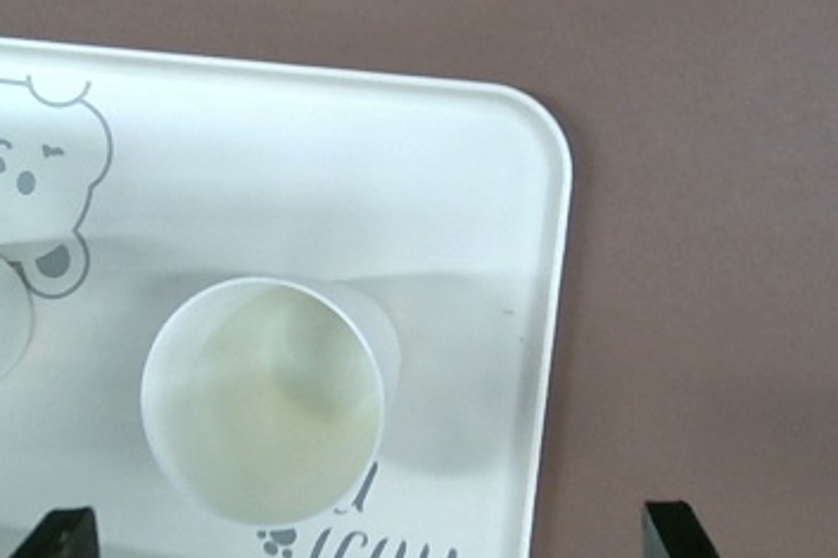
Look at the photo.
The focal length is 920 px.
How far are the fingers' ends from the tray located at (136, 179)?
24.3 cm.
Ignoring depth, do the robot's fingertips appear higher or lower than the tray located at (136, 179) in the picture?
Lower.
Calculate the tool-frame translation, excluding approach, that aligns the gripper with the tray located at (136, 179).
Left by 10.7 cm, up by 3.7 cm.
